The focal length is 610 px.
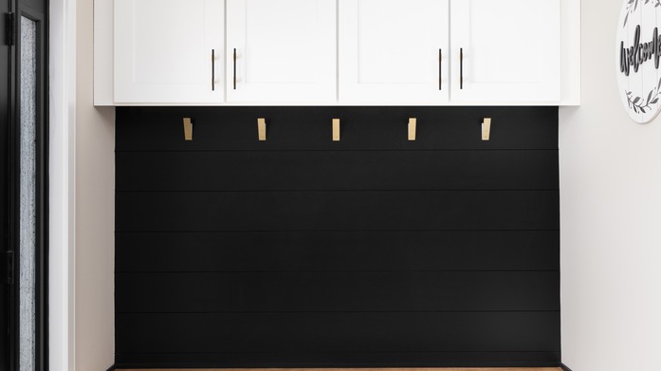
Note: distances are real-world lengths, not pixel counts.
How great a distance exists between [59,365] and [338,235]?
137cm

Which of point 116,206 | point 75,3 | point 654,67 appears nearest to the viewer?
point 654,67

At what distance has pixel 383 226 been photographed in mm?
3056

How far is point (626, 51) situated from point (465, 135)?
925 mm

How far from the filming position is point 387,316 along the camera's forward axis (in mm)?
3047

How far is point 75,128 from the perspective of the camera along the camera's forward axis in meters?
2.49

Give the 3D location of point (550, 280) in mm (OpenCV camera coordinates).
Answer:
(1104, 476, 3055)

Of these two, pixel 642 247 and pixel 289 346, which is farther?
pixel 289 346

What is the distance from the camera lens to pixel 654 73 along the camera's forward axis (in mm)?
2068

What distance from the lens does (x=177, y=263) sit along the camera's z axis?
3.05 meters

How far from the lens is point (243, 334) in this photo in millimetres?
3042

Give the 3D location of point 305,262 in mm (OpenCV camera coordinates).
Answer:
(-124, 385, 3051)

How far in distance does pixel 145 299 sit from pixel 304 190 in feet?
3.16

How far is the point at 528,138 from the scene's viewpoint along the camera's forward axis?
307cm

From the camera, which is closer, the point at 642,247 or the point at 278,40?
the point at 642,247

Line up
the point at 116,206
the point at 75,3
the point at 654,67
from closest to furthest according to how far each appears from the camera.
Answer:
the point at 654,67 → the point at 75,3 → the point at 116,206

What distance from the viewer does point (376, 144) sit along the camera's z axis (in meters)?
3.06

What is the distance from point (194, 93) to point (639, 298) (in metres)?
1.99

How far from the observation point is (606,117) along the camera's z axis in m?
2.49

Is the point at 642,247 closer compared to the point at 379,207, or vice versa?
the point at 642,247

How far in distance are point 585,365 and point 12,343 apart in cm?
235

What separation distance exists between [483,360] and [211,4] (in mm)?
2155

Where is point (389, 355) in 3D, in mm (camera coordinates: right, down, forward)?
(294, 848, 3042)
